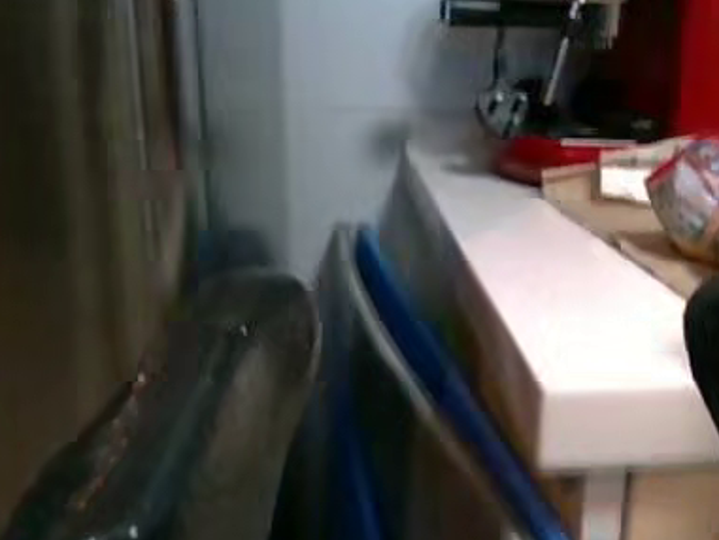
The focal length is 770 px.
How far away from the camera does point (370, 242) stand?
0.79 meters

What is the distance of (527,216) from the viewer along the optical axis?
1.790 ft

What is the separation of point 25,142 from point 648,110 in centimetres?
57.6

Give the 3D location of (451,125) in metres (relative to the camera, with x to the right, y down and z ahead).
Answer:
(0.103, -0.158, 0.826)

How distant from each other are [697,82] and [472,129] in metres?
0.28

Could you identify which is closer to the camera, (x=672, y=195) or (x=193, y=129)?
(x=193, y=129)

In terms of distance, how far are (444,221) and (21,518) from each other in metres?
0.48

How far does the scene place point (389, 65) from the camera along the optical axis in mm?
805

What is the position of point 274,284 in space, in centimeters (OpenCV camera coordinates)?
(-1.0, 0.2, 9.6)

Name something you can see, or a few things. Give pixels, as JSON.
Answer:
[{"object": "red coffee machine", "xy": [667, 14]}]

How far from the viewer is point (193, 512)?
6.4 cm

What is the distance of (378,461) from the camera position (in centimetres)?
51.7

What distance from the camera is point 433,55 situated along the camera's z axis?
80.4 centimetres

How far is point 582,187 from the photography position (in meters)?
0.59

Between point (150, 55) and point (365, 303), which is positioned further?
point (365, 303)

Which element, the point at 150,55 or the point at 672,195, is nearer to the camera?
the point at 150,55

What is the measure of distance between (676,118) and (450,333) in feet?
0.96

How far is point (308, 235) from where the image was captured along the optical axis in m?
0.85
